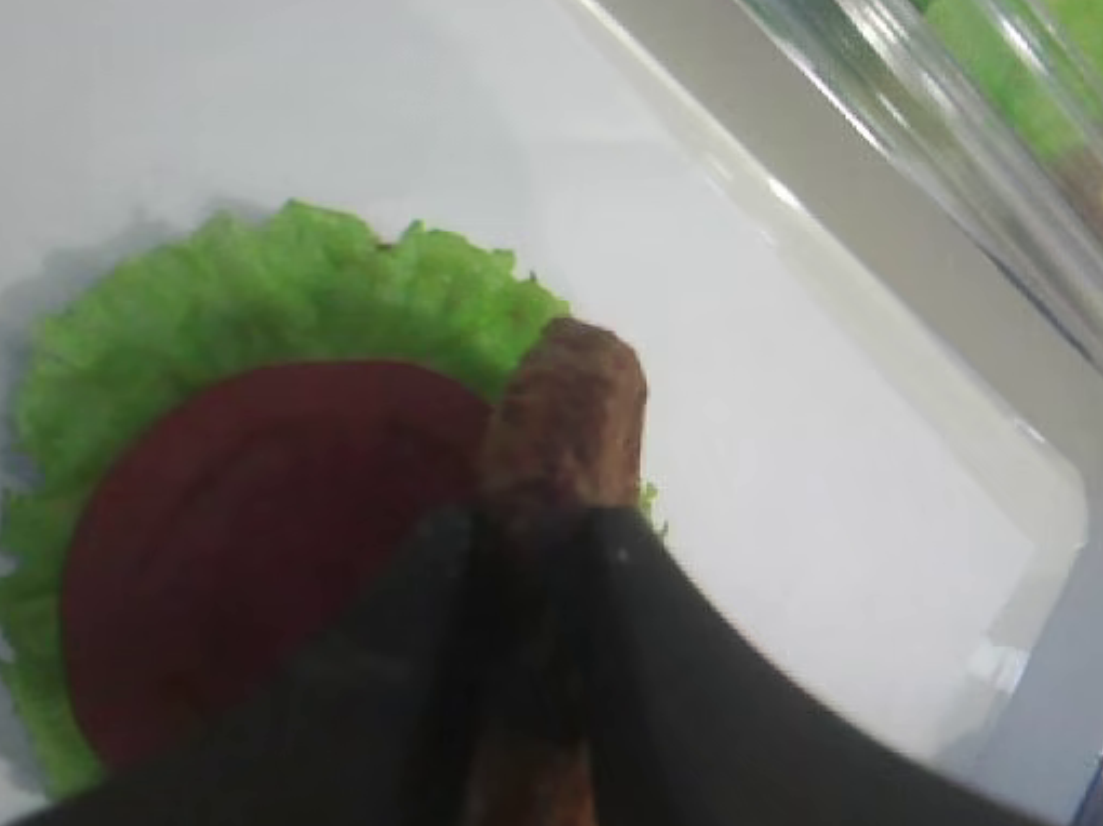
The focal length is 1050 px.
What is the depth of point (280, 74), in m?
0.201
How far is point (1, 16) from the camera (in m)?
0.182
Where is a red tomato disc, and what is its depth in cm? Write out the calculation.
Position in the image: (243, 522)
Edge pixels: (68, 678), (417, 368)
Size in the image = √((417 - 68)² + (678 - 368)²) = 467 px
True size ≈ 7.2 cm
Distance from the camera = focal length · true size / size in the image = 1050 · 7.2 / 467 = 16.2 cm
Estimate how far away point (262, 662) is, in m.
0.172
